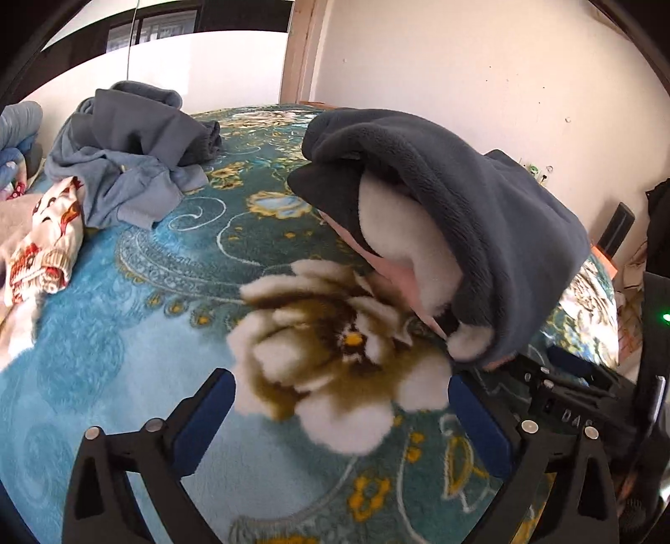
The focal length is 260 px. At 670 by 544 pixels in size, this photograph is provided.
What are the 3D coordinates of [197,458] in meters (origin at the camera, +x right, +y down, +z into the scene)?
(-0.047, 0.054, 0.063)

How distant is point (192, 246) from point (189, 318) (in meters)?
0.07

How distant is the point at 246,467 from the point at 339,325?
0.10 meters

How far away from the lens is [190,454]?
60mm

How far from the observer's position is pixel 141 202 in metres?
0.18

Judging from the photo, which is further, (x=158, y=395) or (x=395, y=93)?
(x=395, y=93)

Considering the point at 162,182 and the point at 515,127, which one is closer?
the point at 162,182

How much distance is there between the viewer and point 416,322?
0.17m

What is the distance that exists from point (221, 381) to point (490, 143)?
2.07 meters

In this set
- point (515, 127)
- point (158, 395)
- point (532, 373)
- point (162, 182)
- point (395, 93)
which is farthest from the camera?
point (395, 93)

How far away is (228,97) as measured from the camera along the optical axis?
1196mm

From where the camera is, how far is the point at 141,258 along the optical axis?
0.544 feet

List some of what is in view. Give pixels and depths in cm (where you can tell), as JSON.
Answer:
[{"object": "floral teal bedspread", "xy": [126, 335], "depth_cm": 12.1}, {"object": "dark grey fleece garment", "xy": [482, 201]}]

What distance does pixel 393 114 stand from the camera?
11.5cm

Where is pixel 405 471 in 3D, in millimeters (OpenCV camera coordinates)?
(33, 87, 102)

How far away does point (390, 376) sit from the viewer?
13.8cm

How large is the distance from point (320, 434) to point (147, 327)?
0.403 feet

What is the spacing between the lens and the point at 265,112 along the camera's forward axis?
0.72 meters
